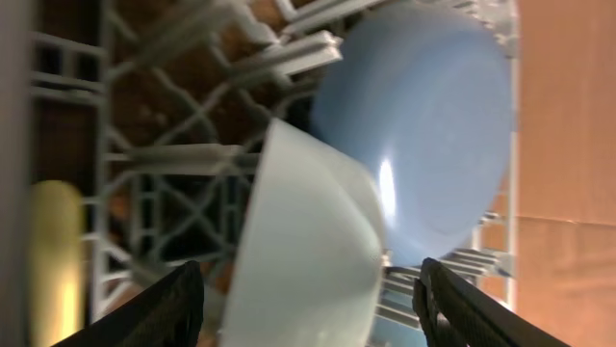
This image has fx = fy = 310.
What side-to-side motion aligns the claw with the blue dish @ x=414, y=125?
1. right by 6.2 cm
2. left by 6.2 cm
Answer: 1.
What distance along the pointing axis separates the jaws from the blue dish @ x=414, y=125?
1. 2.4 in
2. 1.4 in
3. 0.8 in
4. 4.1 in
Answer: 4.
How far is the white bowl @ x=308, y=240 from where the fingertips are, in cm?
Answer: 1.5 cm
